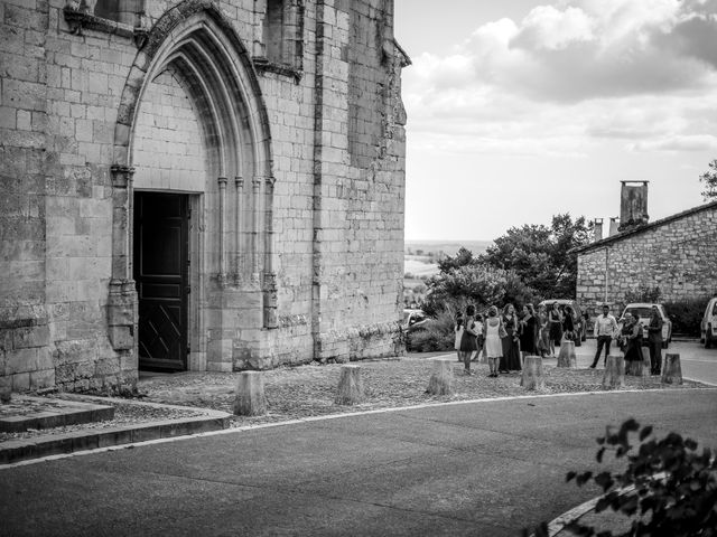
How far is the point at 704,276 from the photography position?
41.6m

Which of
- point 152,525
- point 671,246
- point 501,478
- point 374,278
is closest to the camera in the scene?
point 152,525

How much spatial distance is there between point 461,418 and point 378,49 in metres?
11.4

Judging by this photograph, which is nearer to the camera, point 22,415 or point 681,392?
point 22,415

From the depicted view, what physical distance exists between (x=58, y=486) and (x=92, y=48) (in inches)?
305

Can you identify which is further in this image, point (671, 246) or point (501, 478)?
point (671, 246)

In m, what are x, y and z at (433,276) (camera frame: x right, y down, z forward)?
(3.08, 0.35, 45.38)

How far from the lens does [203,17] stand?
58.5 feet

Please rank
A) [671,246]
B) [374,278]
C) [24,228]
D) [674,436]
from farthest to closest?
[671,246], [374,278], [24,228], [674,436]

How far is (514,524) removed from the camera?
9305mm

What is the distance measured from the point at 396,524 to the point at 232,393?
7.58m

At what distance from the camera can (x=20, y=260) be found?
14.1m

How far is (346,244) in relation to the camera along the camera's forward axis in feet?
73.7

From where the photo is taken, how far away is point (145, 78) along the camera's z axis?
16438mm

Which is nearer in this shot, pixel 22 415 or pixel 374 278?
pixel 22 415

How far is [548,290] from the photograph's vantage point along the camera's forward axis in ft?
170

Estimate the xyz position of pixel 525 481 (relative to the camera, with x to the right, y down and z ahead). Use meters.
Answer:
(1.66, 2.12, 10.91)

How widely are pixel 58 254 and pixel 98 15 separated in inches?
157

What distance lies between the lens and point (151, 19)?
16766 millimetres

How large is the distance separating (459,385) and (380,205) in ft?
19.8

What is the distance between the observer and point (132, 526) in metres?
8.65

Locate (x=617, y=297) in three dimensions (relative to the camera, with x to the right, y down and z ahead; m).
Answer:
(9.88, 1.09, 41.84)

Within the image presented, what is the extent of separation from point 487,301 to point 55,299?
26.7 metres
